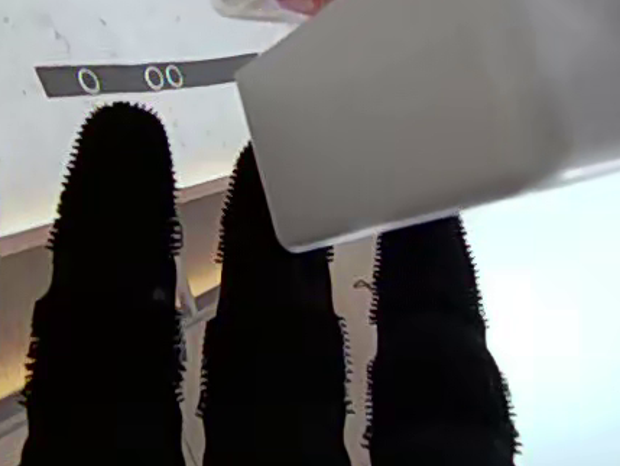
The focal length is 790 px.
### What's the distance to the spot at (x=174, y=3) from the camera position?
Approximately 101.9cm.

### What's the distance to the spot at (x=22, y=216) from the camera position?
Approximately 71.3cm.

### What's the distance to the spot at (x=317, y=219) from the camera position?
Approximately 9.8cm.

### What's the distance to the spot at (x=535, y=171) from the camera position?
Approximately 7.3cm.

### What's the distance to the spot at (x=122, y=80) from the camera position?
Approximately 89.2cm.

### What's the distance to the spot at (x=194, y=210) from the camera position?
Approximately 93.5cm.

